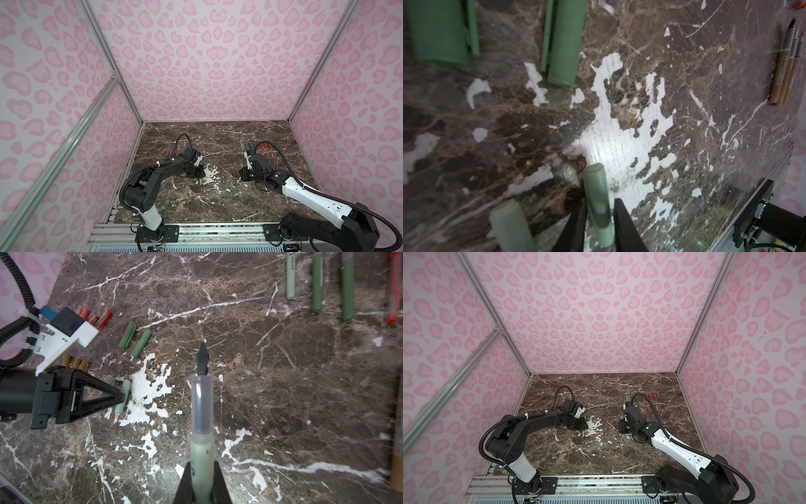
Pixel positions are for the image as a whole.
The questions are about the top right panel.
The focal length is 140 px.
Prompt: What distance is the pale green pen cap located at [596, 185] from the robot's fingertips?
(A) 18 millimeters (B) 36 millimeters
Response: A

